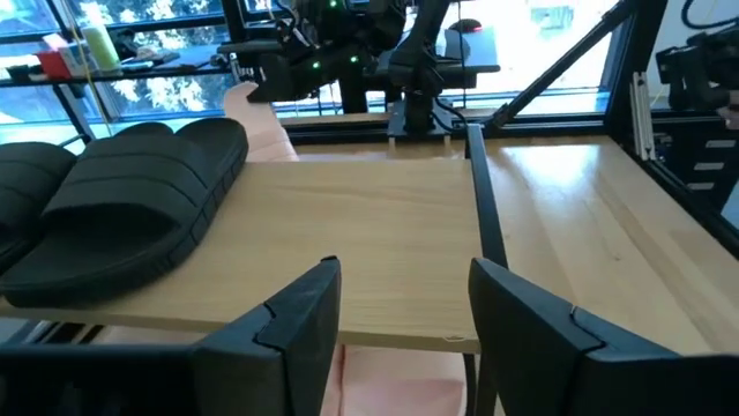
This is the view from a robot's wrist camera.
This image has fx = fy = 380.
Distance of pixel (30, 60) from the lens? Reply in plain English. Estimated at 201.9 centimeters.
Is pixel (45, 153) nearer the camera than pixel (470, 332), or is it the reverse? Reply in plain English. Pixel (470, 332) is nearer the lens.
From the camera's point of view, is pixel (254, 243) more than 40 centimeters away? No.
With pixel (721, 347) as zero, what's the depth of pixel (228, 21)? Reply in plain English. by 72.6 centimeters
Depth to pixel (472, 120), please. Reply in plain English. Pixel (472, 120) sits about 74.5 centimeters away.
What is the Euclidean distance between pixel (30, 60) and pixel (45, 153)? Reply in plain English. Best guess: 248.8 centimeters.
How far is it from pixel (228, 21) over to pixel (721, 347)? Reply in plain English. I'd say 121.1 centimeters.
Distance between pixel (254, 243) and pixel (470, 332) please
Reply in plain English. Best guess: 15.9 centimeters.
